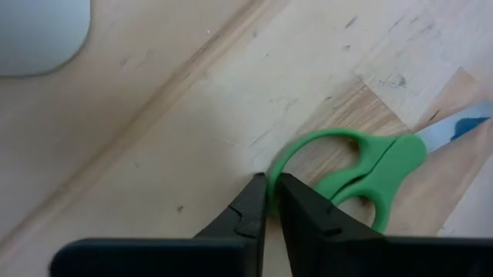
Work out how far left or right the blade at 447,130 is from the claw. A rough figure will do. Tell me briefly.
Close to 3in right.
fingers -> the green scissors at 393,156: lateral, vertical, depth? A rough figure will do. Tell me briefly.
You'd move 2in right, 0in up and 0in forward.
I'd like the distance from the camera to the blade at 447,130. A rough figure will do. Tell me briefly.
Depth: 5in.
